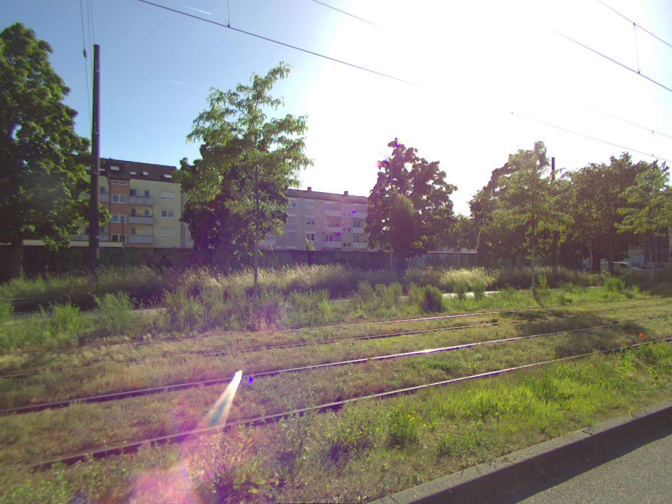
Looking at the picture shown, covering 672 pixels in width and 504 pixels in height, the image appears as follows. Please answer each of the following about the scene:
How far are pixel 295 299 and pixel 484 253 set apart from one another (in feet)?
119

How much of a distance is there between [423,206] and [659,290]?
58.2 ft

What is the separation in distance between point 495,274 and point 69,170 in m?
24.8

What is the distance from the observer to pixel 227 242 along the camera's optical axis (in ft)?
78.7

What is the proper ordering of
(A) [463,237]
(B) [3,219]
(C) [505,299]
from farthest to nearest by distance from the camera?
1. (A) [463,237]
2. (B) [3,219]
3. (C) [505,299]

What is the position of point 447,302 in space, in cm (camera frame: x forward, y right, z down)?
(1369, 363, 158)

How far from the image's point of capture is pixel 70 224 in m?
22.9

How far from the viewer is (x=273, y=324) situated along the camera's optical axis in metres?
8.70

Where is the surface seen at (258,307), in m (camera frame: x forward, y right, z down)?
(10.34, -1.97, 1.33)

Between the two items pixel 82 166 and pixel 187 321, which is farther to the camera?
pixel 82 166

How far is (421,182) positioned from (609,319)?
73.5ft

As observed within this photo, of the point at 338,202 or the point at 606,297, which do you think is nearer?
the point at 606,297

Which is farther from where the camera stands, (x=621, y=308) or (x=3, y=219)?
(x=3, y=219)

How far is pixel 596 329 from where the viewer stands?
28.8ft

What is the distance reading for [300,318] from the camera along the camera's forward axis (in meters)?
9.91

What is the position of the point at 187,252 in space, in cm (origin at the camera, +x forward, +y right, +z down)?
(2771, -1012, 5)

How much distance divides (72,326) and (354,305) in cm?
700

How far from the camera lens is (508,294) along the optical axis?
15569 millimetres

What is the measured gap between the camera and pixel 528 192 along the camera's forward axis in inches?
648

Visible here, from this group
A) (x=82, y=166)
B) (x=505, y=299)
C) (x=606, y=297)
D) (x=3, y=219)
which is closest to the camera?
(x=505, y=299)

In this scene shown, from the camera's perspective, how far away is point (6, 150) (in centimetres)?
1964

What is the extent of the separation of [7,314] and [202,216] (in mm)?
14408

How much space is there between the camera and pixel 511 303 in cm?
1396
